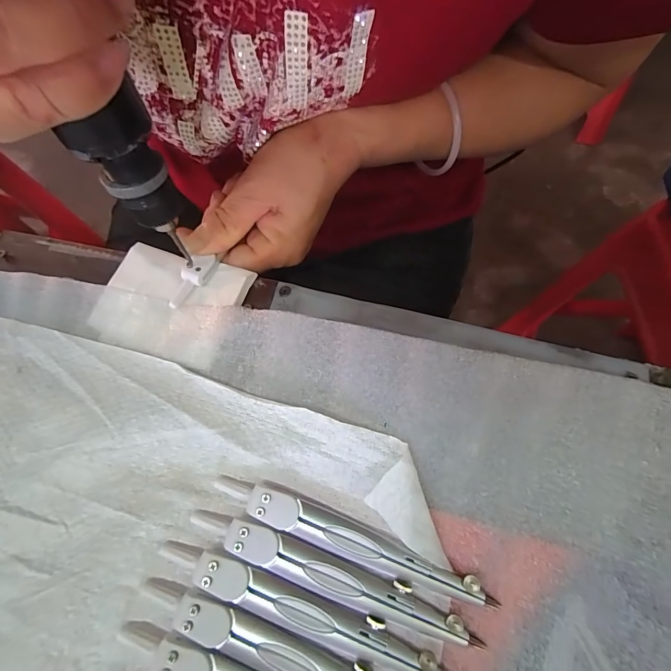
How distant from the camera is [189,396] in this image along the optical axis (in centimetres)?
19.1

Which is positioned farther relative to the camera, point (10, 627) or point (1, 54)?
point (10, 627)

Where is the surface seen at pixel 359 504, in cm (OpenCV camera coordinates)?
(1.1, 7.8, 17.0)

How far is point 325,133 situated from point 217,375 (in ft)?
0.490

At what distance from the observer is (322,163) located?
0.700 ft

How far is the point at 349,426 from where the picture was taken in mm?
162

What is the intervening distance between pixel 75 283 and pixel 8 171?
823 millimetres

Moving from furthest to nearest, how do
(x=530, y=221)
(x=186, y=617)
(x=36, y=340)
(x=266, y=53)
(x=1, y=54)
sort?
(x=530, y=221)
(x=36, y=340)
(x=266, y=53)
(x=186, y=617)
(x=1, y=54)

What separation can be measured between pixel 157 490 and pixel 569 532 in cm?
18.6

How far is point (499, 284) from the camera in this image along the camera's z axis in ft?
3.425

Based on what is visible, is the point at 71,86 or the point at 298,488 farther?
the point at 298,488

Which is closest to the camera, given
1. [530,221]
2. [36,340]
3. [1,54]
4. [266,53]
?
[1,54]

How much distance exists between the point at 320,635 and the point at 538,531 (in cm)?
10.2

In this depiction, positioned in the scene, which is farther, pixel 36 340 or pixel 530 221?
pixel 530 221

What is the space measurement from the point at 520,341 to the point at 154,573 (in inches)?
8.29

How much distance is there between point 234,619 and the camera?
0.153 m

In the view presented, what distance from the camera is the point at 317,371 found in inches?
6.89

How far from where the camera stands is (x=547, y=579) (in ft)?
0.507

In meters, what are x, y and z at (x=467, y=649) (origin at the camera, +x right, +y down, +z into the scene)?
(0.054, 0.128, 0.149)

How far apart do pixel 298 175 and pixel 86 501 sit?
0.201m

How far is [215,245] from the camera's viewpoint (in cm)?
22.4

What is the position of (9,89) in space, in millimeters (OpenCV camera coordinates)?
(-92, -70, 104)

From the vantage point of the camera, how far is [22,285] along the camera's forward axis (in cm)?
23.0
